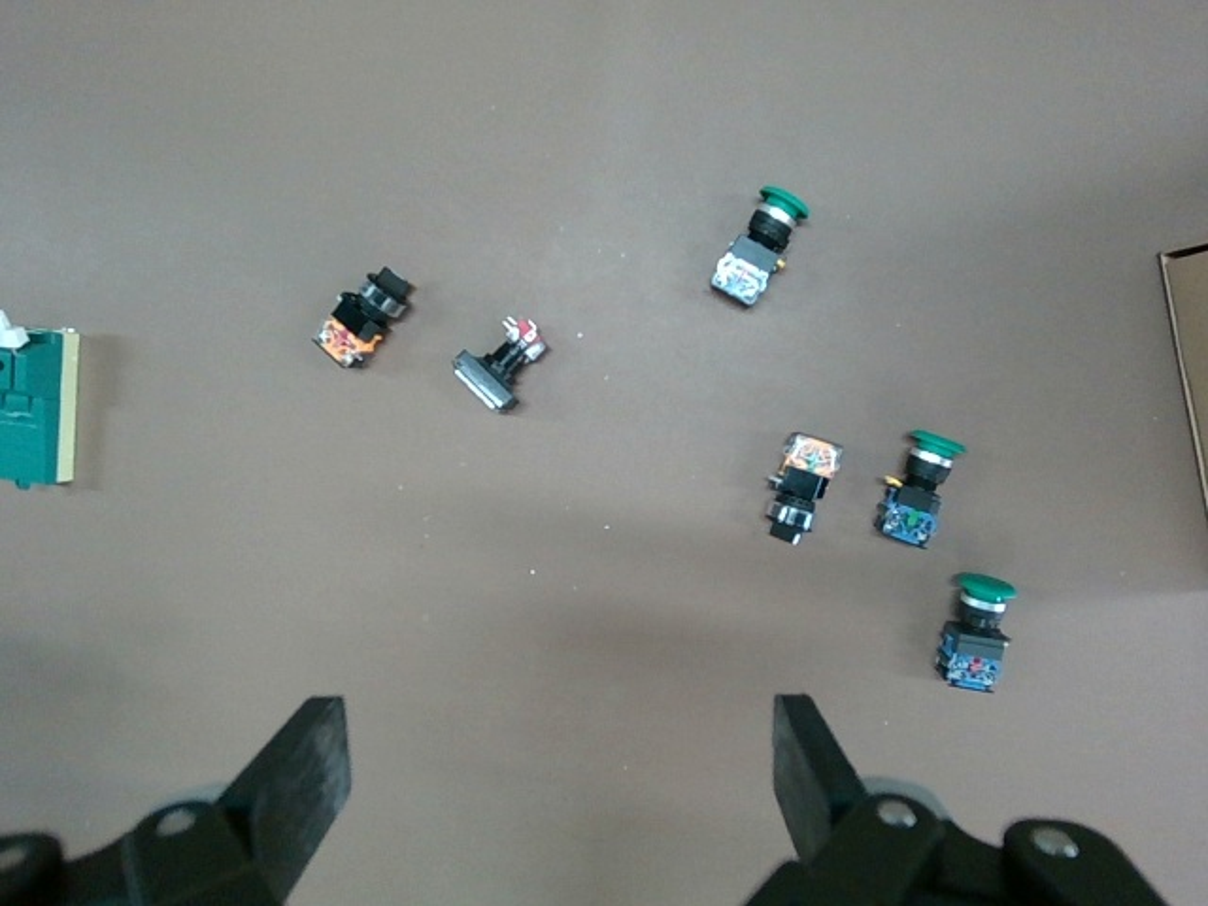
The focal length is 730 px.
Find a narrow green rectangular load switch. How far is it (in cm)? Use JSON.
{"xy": [40, 359], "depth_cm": 54.6}
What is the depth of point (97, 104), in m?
0.564
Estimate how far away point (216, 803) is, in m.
0.115
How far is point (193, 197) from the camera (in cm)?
56.3
